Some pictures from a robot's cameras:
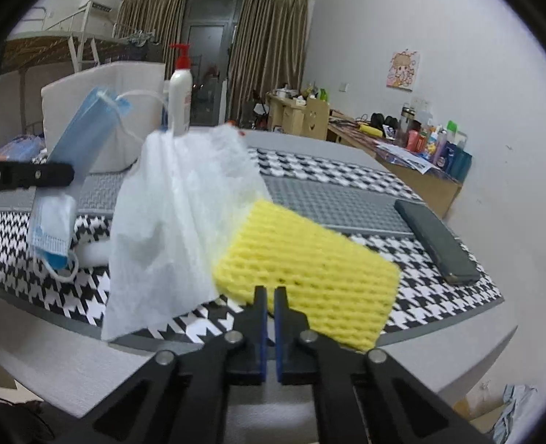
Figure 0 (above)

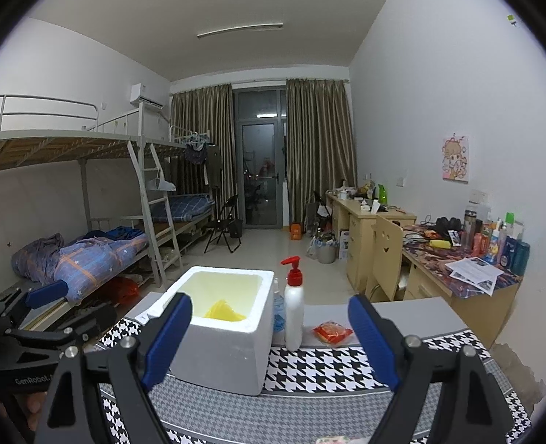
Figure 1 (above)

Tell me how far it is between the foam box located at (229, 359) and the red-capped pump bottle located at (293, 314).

0.153 meters.

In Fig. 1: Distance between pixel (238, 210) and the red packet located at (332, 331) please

3.774 meters.

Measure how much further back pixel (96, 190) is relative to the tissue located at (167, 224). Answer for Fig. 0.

0.102 meters.

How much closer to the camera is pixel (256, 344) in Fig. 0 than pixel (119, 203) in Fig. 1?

2.455 meters.

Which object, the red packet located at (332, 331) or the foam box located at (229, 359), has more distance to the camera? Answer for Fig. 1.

The red packet.

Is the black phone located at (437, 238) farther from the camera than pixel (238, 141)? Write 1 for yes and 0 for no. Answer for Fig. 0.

1

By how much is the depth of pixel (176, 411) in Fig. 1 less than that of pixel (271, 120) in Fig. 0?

2.356 meters.

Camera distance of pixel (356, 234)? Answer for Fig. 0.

0.224 meters.

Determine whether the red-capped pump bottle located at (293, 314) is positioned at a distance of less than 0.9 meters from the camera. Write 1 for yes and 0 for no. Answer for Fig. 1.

1

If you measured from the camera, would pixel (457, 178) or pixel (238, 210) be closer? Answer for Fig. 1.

Pixel (457, 178).

